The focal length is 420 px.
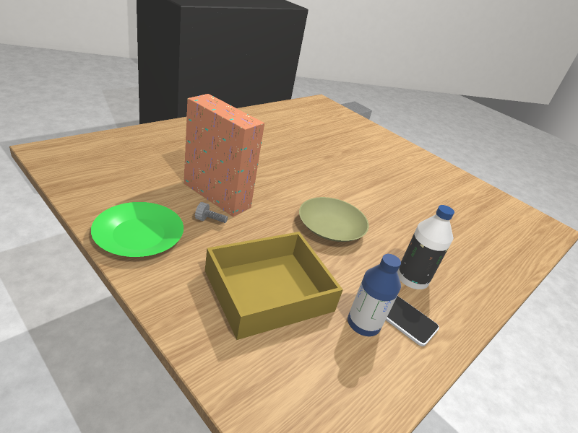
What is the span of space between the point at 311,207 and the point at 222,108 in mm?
305

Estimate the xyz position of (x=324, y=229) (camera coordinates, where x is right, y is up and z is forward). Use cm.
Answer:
(8.1, -2.9, 95.3)

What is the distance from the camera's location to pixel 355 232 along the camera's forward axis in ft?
3.131

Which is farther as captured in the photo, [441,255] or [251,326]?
[441,255]

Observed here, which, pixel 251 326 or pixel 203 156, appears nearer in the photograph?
pixel 251 326

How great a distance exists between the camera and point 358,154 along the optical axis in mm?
1309

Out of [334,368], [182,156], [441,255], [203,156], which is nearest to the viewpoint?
[334,368]

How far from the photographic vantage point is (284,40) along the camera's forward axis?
201.3 cm

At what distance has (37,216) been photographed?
1.991 meters

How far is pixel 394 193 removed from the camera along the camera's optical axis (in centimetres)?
115.0

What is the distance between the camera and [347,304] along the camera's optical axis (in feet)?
2.571

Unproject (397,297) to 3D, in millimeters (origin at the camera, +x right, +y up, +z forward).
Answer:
(210, -157, 810)

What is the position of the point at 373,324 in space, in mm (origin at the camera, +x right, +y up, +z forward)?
(142, -183, 711)

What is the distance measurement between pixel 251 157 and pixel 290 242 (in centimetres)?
19.5

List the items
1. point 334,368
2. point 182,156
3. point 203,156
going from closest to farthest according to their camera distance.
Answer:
point 334,368 → point 203,156 → point 182,156

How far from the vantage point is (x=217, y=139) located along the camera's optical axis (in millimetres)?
868

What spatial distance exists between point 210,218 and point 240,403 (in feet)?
1.399

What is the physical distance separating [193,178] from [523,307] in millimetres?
1889

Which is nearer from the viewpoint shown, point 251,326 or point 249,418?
point 249,418

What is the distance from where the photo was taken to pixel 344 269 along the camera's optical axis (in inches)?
33.86

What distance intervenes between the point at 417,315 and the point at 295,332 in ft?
0.790

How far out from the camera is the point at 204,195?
3.180 feet

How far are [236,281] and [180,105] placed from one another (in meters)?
1.254
